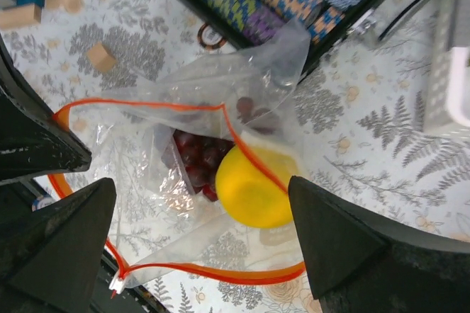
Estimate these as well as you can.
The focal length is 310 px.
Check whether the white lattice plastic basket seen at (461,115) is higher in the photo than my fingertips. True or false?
True.
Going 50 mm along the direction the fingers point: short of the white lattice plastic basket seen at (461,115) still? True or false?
True.
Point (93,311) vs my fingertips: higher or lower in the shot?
Lower.
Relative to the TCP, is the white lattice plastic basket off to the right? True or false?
True.
